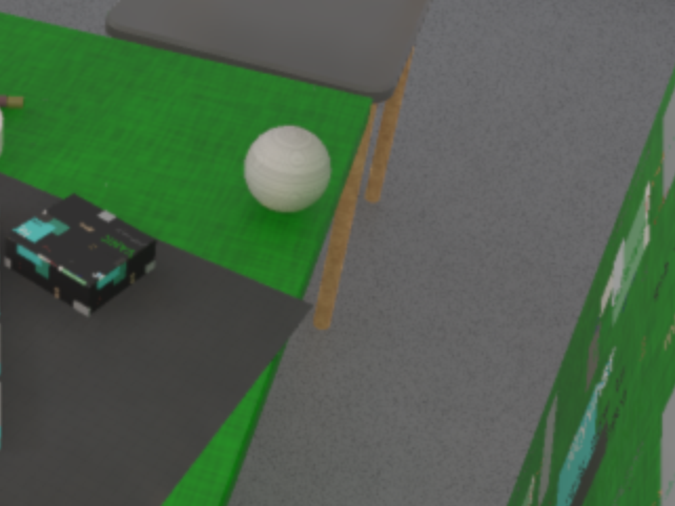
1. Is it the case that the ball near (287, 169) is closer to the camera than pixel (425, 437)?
Yes.
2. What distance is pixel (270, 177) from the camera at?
Seen from the camera, pixel (270, 177) lies at a depth of 93.6 cm.
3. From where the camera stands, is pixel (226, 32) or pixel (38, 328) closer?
Between pixel (226, 32) and pixel (38, 328), the one that comes first in depth is pixel (38, 328).
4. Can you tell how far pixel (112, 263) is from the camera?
Looking through the camera, pixel (112, 263) is about 85.2 cm away.
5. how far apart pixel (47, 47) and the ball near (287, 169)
The actual distance between pixel (47, 47) and the ball near (287, 169) is close to 31.9 cm.
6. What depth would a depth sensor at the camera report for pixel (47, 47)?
Along the camera's viewing axis, pixel (47, 47) is 111.7 cm out.
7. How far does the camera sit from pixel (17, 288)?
Looking through the camera, pixel (17, 288) is about 85.8 cm away.
